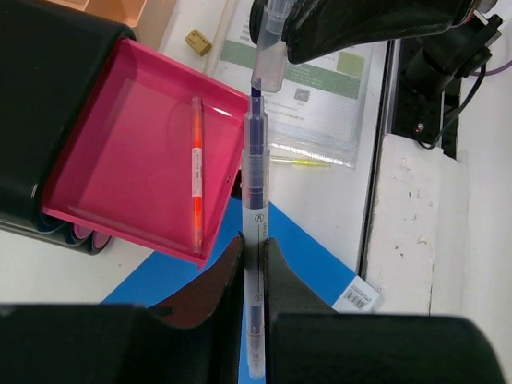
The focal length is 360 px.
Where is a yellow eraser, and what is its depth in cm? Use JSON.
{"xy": [196, 41], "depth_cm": 50.7}
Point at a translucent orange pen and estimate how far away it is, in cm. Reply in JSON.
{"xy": [198, 110], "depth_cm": 35.9}
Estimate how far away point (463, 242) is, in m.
0.50
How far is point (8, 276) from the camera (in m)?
0.40
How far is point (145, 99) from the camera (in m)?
0.35
